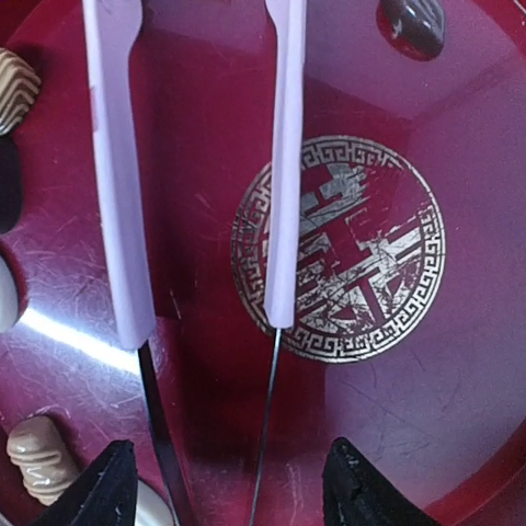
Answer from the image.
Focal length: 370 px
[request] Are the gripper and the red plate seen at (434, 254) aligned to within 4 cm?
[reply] No
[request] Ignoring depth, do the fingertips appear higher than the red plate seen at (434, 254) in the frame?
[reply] No.
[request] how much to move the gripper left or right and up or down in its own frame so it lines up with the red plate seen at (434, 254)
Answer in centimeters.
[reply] Move the gripper 6.7 cm right and 4.5 cm up.
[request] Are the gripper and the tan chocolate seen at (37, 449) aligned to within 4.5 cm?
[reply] No
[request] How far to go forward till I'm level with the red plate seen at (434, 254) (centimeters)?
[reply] About 3.7 cm.
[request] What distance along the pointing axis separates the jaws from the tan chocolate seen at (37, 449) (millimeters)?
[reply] 7 mm from the fingertips.
